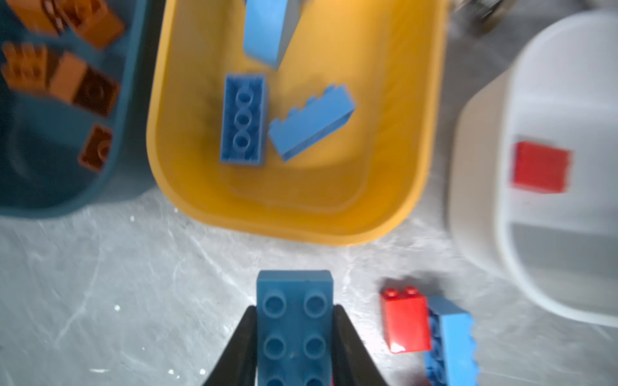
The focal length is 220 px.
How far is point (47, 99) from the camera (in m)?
0.193
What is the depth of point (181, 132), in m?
0.150
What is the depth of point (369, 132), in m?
0.184
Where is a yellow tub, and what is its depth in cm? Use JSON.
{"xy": [333, 197], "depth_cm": 18.4}
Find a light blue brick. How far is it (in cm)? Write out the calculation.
Location: (245, 94)
Edges: (223, 117), (267, 120)
Span in pixels = √((267 − 223)² + (120 − 117)²) = 44 px
Physical span ≈ 3.4 cm
Distance = focal length × physical span ÷ span in pixels = 220 × 3.4 ÷ 44 = 17.0 cm
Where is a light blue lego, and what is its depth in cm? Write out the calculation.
Location: (310, 124)
Edges: (273, 144), (350, 97)
Span in pixels = √((350 − 273)² + (144 − 97)²) = 90 px
Physical span ≈ 6.4 cm
Distance = focal length × physical span ÷ span in pixels = 220 × 6.4 ÷ 90 = 15.6 cm
